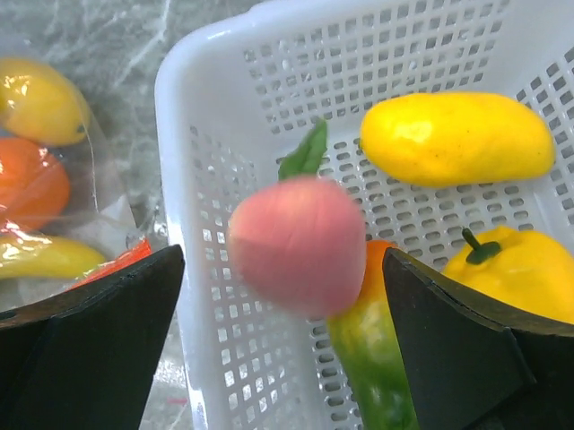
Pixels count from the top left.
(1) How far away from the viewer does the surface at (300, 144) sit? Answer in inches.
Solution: 11 in, roughly.
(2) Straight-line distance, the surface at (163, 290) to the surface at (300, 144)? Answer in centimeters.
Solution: My estimate is 18 cm.
